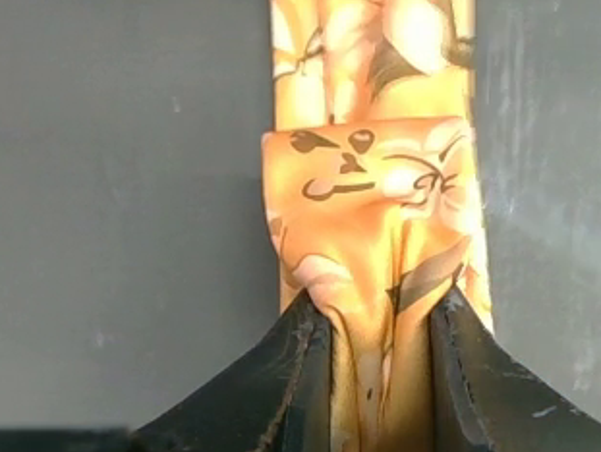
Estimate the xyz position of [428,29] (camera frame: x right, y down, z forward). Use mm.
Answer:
(27, -42, 158)

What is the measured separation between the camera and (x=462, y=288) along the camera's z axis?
132 millimetres

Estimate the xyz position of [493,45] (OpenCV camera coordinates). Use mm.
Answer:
(44, -41, 166)

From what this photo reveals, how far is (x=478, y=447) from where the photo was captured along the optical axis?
3.15 inches

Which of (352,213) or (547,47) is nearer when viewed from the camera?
(352,213)

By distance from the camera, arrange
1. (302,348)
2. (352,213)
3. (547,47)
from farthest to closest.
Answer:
(547,47)
(352,213)
(302,348)

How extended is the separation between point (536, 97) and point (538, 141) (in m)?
0.010

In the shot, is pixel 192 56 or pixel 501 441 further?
pixel 192 56

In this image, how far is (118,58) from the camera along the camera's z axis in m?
0.177

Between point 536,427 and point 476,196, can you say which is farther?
point 476,196

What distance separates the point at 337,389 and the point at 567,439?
57 millimetres

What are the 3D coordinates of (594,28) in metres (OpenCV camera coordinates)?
(0.067, -0.045, 0.164)

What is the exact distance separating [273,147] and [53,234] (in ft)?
0.207

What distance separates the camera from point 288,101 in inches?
6.49

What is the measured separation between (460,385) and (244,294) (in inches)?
3.13

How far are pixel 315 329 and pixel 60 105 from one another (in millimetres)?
93

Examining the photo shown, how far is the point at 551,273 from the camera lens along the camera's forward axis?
0.160 meters

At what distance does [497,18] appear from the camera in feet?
0.547

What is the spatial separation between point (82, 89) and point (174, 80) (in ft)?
0.071

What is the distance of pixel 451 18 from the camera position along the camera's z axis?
159 mm

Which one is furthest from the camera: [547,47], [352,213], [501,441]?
[547,47]

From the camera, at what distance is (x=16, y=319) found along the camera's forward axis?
175 mm

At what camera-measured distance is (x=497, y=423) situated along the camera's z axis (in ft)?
0.267
